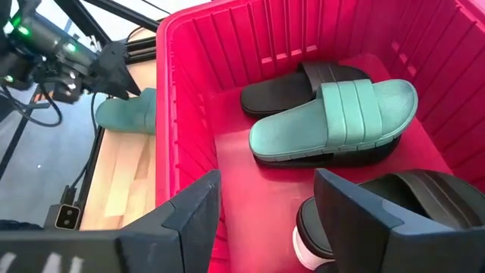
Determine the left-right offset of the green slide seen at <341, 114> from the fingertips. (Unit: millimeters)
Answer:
124 mm to the right.
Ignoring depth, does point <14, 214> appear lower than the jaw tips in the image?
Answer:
Yes.
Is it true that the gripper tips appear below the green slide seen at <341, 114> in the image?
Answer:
Yes.
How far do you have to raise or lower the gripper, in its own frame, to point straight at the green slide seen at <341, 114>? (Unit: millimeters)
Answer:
35 mm down.
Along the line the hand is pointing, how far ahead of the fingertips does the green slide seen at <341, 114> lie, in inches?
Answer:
9.5 in.
